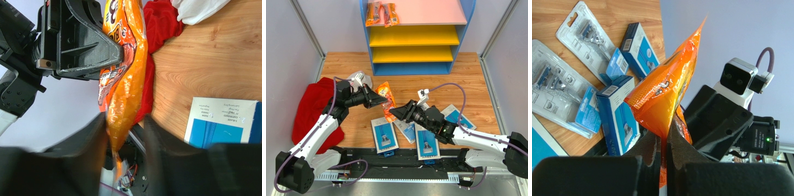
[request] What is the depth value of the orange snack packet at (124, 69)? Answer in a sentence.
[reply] The distance between the lens and the orange snack packet at (124, 69) is 12.9 centimetres.
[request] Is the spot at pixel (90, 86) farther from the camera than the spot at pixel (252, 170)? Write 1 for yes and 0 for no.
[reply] 1
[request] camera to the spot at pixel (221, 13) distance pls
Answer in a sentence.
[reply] In this image, the depth of the spot at pixel (221, 13) is roughly 38.4 centimetres.
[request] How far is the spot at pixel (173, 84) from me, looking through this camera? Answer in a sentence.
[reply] Judging by eye, the spot at pixel (173, 84) is 45.4 centimetres from the camera.
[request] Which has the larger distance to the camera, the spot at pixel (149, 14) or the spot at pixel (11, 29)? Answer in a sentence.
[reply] Between the spot at pixel (149, 14) and the spot at pixel (11, 29), the more distant from the lens is the spot at pixel (149, 14).
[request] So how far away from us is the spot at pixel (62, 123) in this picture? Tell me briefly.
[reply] The spot at pixel (62, 123) sits 71.3 centimetres from the camera.
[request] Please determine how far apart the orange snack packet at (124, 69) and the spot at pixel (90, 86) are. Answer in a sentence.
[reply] Measured in 3D, the distance from the orange snack packet at (124, 69) to the spot at pixel (90, 86) is 60.0 centimetres.
